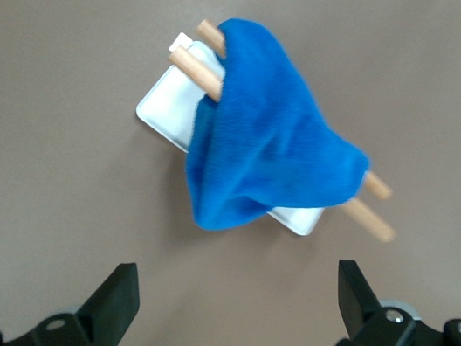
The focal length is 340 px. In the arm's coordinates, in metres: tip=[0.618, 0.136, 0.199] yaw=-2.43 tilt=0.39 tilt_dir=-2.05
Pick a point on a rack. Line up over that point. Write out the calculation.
Rack: pixel (167, 106)
Spot straight below the gripper: (197, 226)
Error right in the picture ≈ -0.015 m
Error up in the picture ≈ 0.110 m
Picture right, in the arm's axes = (cos(yaw), sin(yaw)) = (cos(-2.43), sin(-2.43)) = (-0.757, -0.653)
Picture up, in the arm's axes = (-sin(yaw), cos(yaw)) = (0.653, -0.757)
Move = error right × picture right + error up × picture up = -0.015 × (-0.757, -0.653) + 0.110 × (0.653, -0.757) = (0.083, -0.073) m
Goal = tip + move = (0.618, 0.136) + (0.083, -0.073) = (0.701, 0.063) m
Distance to move = √(0.083² + (-0.073)²) = 0.111 m
Already lined up (within 0.02 m)? 0.111 ≥ 0.02, so no
